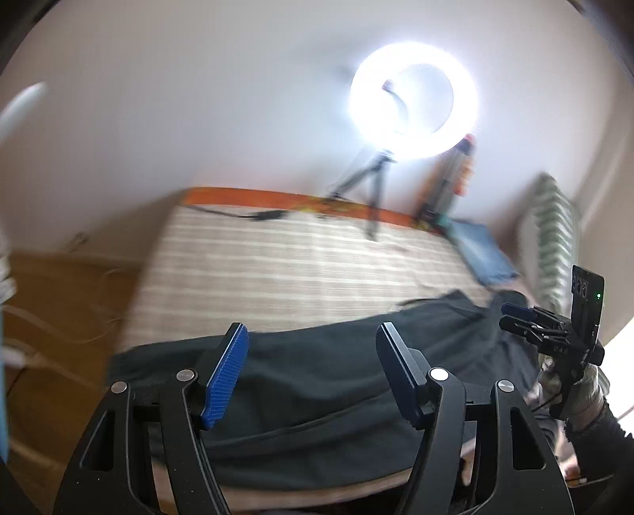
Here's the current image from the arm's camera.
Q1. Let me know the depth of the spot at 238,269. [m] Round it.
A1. 0.37 m.

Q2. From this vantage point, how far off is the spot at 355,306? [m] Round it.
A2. 0.38 m.

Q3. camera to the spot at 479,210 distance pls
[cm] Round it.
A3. 72 cm.

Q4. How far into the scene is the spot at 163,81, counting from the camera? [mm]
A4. 300 mm.

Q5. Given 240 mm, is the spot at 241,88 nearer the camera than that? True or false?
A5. False.

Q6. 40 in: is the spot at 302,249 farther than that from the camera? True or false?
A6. False.

